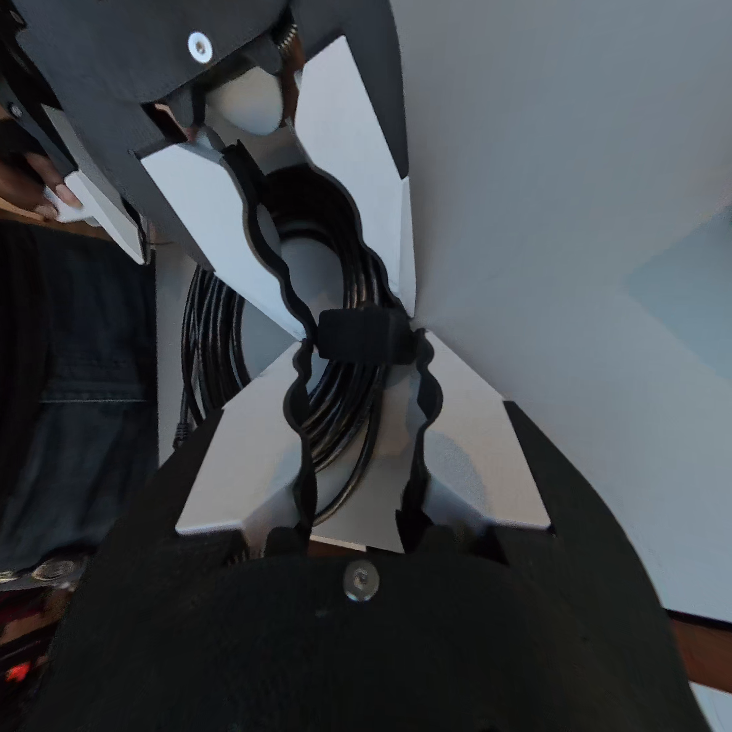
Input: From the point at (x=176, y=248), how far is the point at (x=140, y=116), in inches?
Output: 10.2
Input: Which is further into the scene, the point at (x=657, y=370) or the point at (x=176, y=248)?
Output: point at (x=176, y=248)
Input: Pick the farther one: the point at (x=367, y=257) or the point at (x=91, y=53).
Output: point at (x=367, y=257)
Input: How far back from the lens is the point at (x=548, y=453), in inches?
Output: 3.0
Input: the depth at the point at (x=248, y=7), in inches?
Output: 3.1
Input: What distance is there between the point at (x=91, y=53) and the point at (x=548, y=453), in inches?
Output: 6.2
